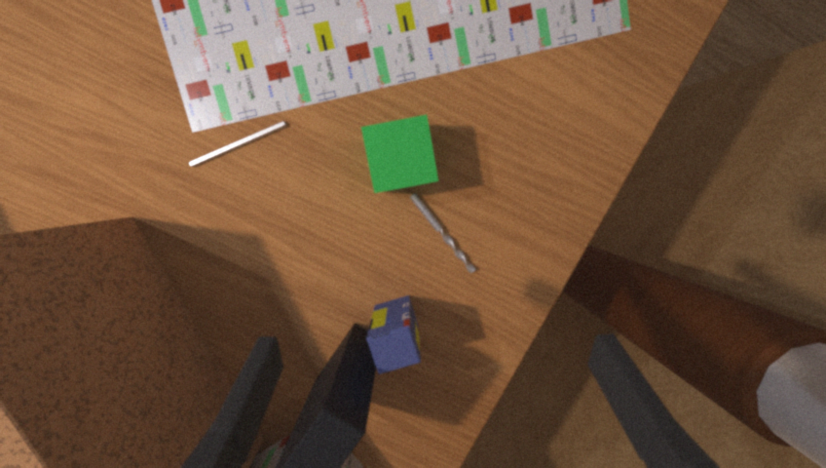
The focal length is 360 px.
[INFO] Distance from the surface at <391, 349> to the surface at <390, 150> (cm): 11.4 centimetres
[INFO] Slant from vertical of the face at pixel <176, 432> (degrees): 0 degrees
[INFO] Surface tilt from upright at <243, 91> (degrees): 90 degrees
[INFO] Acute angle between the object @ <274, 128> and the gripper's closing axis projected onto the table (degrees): 22 degrees
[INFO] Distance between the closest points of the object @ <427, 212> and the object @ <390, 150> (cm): 0.6 centimetres
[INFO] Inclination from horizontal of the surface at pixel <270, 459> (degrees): 90 degrees
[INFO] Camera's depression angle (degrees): 81 degrees
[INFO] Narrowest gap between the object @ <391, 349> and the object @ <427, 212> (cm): 4.4 centimetres
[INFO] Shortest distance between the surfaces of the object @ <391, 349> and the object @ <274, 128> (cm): 13.7 centimetres
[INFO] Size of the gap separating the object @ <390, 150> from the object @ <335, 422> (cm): 9.7 centimetres
